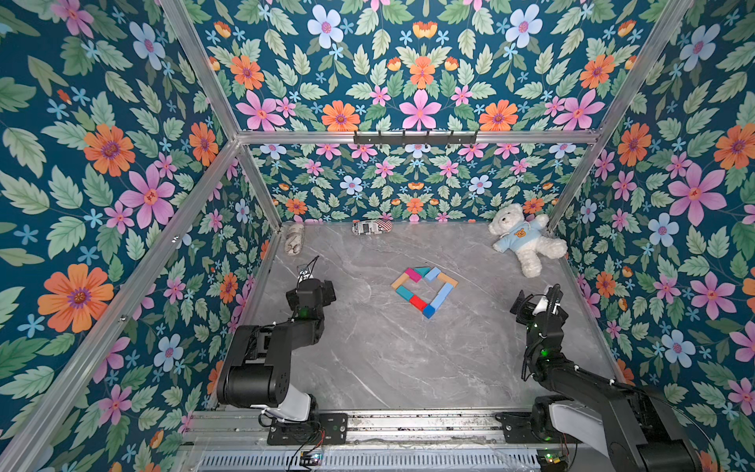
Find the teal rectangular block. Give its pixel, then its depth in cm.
(402, 290), 101.7 cm
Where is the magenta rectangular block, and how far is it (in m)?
(413, 275), 1.050 m
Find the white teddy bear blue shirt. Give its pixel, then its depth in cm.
(520, 233), 107.2 cm
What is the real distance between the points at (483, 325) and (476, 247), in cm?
33.4
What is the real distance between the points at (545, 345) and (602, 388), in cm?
17.4
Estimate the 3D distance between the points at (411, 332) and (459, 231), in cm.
49.2
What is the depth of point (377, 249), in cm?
114.3
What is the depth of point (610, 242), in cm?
93.1
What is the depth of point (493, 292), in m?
1.01
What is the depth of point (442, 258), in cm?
111.3
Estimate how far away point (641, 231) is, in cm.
81.7
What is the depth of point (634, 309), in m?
0.84
